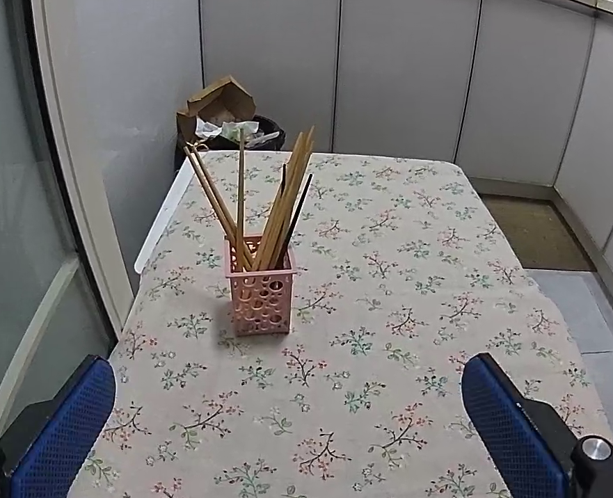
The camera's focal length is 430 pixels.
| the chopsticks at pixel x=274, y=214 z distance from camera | 19.9 inches |
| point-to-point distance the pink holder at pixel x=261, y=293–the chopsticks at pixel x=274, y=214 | 3.7 inches |
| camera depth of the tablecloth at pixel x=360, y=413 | 17.1 inches |
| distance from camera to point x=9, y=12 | 9.9 inches |
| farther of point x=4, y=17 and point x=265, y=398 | point x=265, y=398 |
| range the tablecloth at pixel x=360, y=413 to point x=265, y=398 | 4.1 inches |
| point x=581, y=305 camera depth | 39.7 inches |
